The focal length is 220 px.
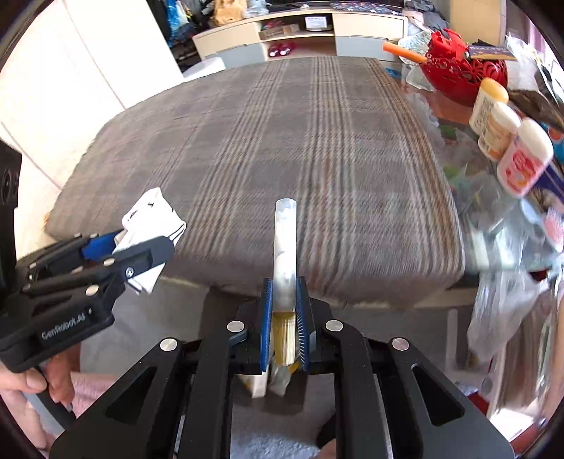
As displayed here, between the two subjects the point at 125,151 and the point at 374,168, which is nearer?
the point at 374,168

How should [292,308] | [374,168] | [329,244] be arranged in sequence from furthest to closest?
[374,168], [329,244], [292,308]

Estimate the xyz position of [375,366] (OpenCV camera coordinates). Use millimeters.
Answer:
(35, 49, 63)

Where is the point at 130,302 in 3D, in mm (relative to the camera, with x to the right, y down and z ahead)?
(-553, 258, 625)

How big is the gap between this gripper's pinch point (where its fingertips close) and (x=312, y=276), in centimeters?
6.9

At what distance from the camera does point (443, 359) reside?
37.6cm

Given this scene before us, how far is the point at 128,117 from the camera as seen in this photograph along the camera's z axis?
1.681ft

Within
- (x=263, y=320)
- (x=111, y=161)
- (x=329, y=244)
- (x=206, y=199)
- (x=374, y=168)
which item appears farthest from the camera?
(x=111, y=161)

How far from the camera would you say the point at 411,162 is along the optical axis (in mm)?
211

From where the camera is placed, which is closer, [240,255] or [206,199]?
[240,255]

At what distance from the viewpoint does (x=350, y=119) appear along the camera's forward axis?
0.864 ft

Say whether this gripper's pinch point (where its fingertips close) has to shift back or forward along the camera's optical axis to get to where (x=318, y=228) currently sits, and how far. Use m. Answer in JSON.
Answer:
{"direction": "forward", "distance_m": 0.067}

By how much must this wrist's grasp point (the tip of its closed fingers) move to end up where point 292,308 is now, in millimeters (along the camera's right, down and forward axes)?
(5, 6, -12)

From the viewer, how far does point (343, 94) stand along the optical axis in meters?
0.300

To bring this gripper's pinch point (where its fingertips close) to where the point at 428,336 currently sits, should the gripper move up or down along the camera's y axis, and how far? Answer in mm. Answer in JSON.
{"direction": "down", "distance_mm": 233}

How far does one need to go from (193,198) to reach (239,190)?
0.062m

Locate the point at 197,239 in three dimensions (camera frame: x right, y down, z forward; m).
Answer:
(-0.089, 0.007, 0.219)

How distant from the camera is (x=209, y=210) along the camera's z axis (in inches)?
9.16

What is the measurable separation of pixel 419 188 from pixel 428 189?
11 mm

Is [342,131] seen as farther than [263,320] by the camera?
Yes

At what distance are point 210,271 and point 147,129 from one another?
0.399m

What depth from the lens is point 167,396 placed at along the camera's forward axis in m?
0.044

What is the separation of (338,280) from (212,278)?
0.604 feet

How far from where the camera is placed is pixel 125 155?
1.194 feet

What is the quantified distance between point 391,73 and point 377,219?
5.034 ft

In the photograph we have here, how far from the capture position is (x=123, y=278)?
9.4 cm

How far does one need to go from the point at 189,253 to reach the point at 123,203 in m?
0.185
